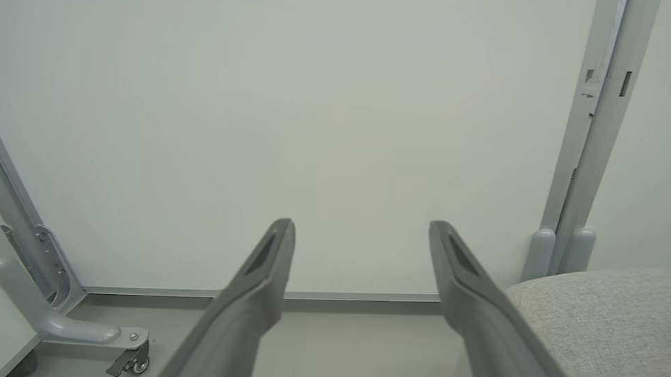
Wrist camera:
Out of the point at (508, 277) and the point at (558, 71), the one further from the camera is the point at (508, 277).
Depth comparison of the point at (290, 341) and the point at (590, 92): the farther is the point at (290, 341).
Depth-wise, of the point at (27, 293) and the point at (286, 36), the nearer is the point at (286, 36).
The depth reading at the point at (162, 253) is 679 millimeters.
